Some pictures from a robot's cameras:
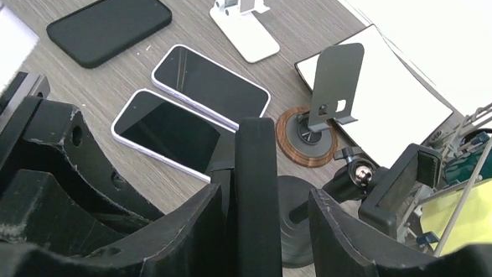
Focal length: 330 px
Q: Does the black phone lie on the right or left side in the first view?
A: left
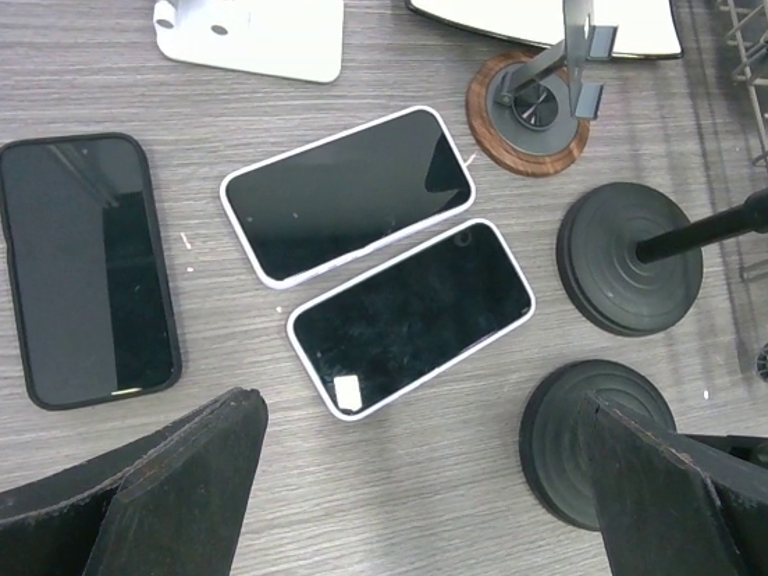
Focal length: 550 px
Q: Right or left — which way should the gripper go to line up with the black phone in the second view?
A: left
